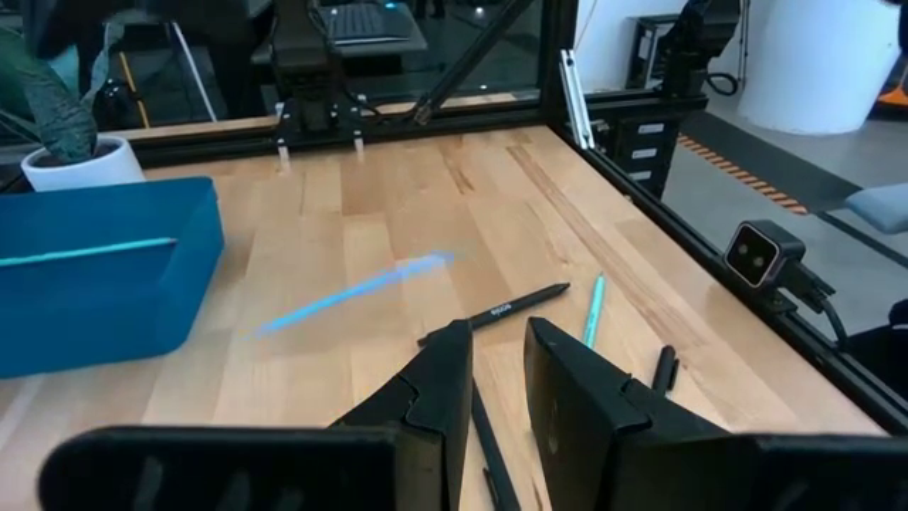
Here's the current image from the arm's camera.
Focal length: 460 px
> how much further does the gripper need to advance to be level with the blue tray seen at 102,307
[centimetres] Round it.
Along the tool axis, the blue tray seen at 102,307 sits beyond the tool tip by 18cm.
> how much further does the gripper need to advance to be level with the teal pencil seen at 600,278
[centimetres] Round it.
Along the tool axis, the teal pencil seen at 600,278 sits beyond the tool tip by 29cm.
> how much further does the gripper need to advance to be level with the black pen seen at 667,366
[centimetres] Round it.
Along the tool axis, the black pen seen at 667,366 sits beyond the tool tip by 18cm.
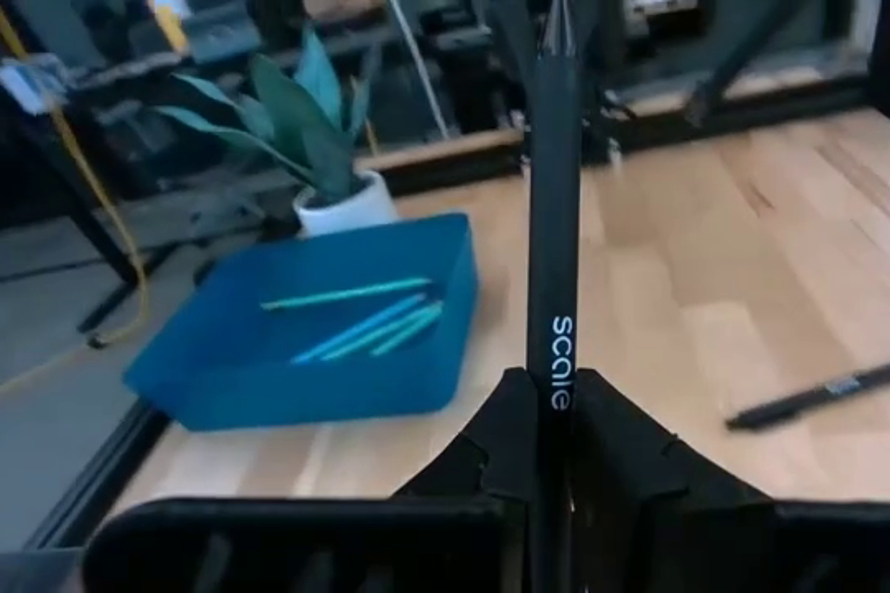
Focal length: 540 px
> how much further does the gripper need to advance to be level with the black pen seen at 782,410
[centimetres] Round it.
Along the tool axis, the black pen seen at 782,410 sits beyond the tool tip by 18cm.
